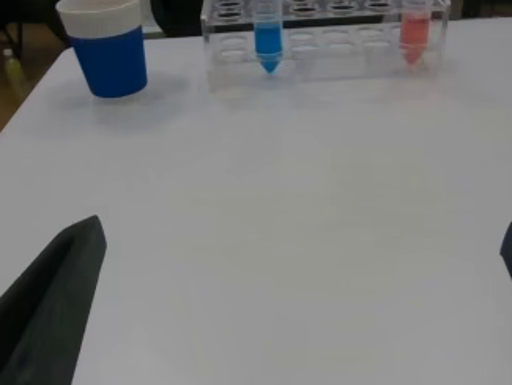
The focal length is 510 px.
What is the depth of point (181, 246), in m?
0.34
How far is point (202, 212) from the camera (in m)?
0.37
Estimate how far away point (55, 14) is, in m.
2.40
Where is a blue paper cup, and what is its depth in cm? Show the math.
Location: (100, 13)
Endpoints: (73, 46), (142, 40)
Apparent size = √((142 - 73)² + (46 - 40)²) = 69 px
Real size ≈ 6.3 cm
Distance = focal length · real size / apparent size = 510 · 6.3 / 69 = 46.6 cm
